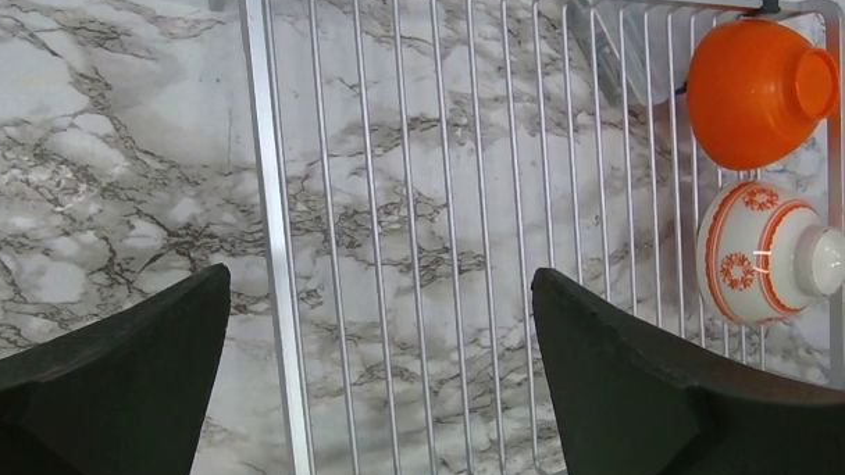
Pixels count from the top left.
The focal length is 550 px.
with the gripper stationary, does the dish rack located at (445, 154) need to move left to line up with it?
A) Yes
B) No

A)

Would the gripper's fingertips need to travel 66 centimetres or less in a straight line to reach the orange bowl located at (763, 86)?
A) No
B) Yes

B)

